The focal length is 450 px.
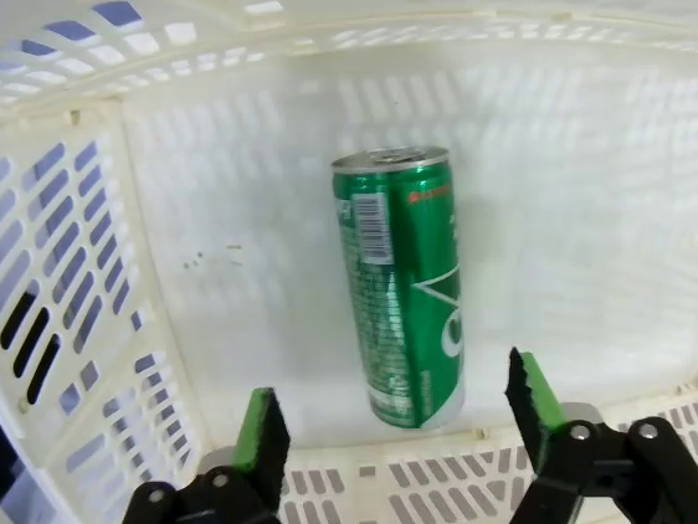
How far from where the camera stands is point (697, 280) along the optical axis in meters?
0.230

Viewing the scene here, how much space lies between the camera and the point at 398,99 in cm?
20.5

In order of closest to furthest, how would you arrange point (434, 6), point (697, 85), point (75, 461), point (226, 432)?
point (434, 6) < point (75, 461) < point (697, 85) < point (226, 432)

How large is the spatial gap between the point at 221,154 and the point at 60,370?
0.128 meters

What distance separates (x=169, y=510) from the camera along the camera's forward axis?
0.270ft

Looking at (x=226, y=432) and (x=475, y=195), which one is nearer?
(x=475, y=195)

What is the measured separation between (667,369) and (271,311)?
10.67 inches

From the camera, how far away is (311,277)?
239 mm

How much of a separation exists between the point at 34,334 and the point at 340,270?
153 millimetres

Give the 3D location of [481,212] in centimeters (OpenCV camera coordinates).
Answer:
(6.8, -2.5, 22.4)

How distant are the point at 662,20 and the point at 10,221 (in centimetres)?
22.7

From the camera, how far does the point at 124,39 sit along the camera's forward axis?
0.087 m

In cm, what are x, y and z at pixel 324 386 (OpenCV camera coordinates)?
(-1.5, 7.5, 26.4)

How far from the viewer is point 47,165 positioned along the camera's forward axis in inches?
6.09

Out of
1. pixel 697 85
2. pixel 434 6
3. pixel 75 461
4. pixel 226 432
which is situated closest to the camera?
pixel 434 6

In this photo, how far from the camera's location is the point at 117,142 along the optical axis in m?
0.207

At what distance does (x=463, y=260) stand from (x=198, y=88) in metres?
0.163

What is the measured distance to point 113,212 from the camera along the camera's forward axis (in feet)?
0.681

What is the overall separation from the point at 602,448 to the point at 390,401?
0.138 m

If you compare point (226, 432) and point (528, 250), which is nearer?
point (528, 250)

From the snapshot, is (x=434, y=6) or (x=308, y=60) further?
(x=308, y=60)

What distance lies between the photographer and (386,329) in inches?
7.86

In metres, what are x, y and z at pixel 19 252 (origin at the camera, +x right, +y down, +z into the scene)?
(-0.123, -0.003, 0.136)
